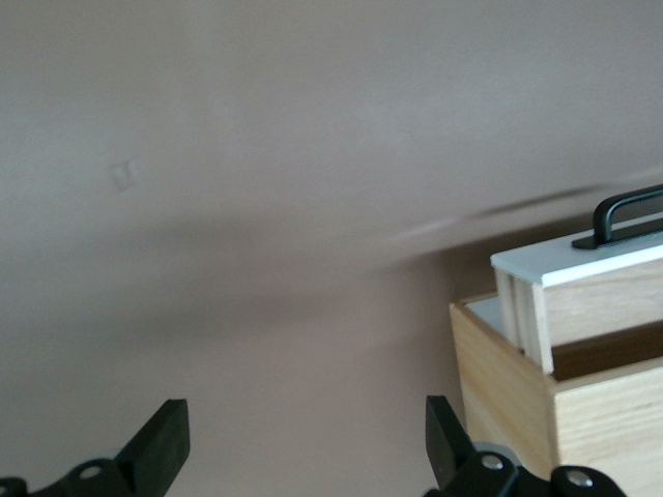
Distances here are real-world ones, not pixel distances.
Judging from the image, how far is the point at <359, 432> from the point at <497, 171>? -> 36.3 centimeters
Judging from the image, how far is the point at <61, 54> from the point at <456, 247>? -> 45.3 centimeters
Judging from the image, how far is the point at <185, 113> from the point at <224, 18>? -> 9.9 centimeters
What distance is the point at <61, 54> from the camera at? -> 38.2 centimeters
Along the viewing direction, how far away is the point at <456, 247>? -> 47.0 centimeters
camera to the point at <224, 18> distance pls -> 38.9 centimeters
